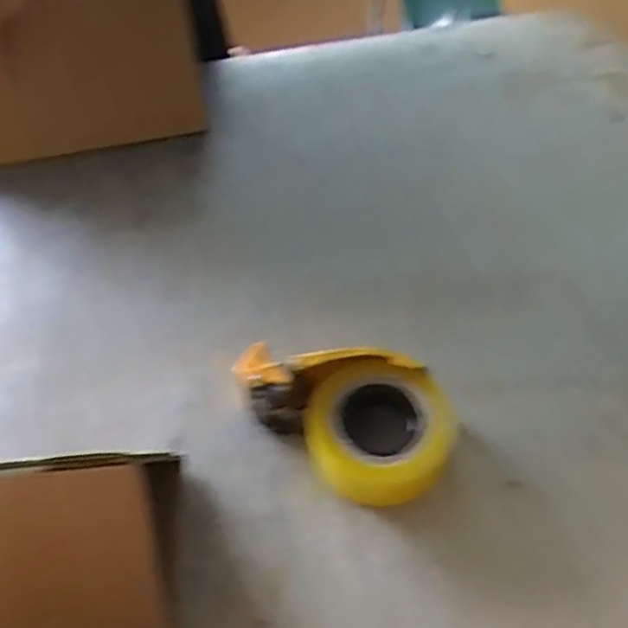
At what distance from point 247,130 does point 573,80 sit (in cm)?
46.5

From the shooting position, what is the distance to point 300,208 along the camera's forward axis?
886 millimetres

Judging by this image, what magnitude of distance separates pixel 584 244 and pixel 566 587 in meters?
0.395

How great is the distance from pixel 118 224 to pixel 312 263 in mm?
236

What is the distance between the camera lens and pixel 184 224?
0.798 m

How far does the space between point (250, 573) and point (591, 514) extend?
11.22 inches

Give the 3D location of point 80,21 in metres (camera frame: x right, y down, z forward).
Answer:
(-0.292, -0.366, 0.828)

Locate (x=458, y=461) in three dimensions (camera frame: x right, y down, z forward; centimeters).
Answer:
(12.6, 12.9, 57.9)

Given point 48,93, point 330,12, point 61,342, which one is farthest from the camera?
point 330,12

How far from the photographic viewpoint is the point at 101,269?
0.753 m

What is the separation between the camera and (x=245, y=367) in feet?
1.897

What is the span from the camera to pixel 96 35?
0.874m

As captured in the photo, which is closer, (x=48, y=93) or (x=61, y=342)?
(x=61, y=342)

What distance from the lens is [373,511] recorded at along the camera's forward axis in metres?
0.559

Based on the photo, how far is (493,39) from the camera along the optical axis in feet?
3.153

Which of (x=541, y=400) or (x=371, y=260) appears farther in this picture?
(x=371, y=260)

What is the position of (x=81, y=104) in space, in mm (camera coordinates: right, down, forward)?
(-351, -317, 1001)

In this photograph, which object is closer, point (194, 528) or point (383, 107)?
point (194, 528)

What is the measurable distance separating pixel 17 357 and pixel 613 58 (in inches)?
34.17

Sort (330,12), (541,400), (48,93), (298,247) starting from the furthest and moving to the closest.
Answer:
1. (330,12)
2. (48,93)
3. (298,247)
4. (541,400)

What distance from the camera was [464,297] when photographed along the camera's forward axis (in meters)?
0.676

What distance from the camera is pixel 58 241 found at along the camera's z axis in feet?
2.478

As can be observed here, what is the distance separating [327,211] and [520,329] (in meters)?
0.339
